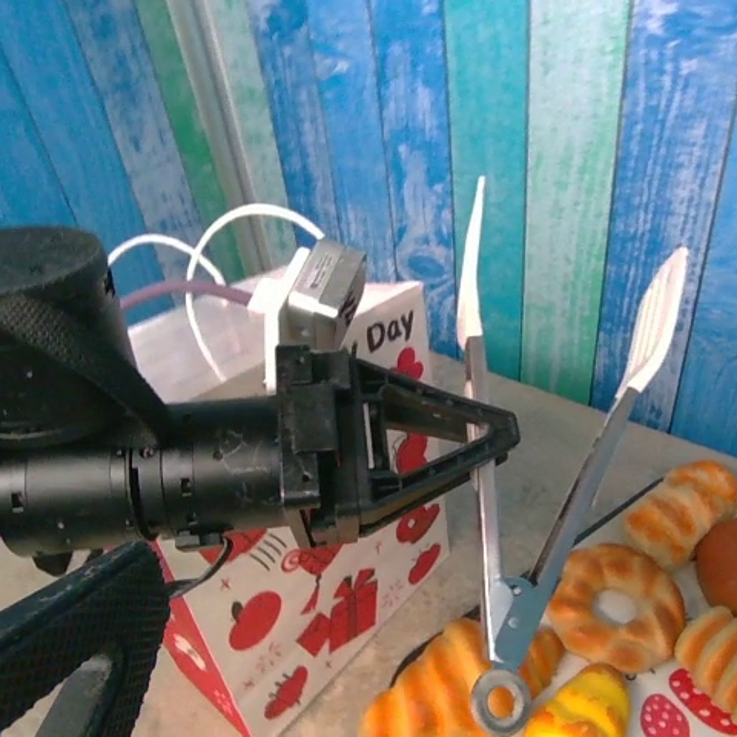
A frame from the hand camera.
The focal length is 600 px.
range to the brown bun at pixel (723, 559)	46.2 cm
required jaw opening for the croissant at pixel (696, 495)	5.2 cm
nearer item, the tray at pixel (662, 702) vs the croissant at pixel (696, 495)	the tray
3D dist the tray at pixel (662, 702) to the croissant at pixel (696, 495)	16.4 cm
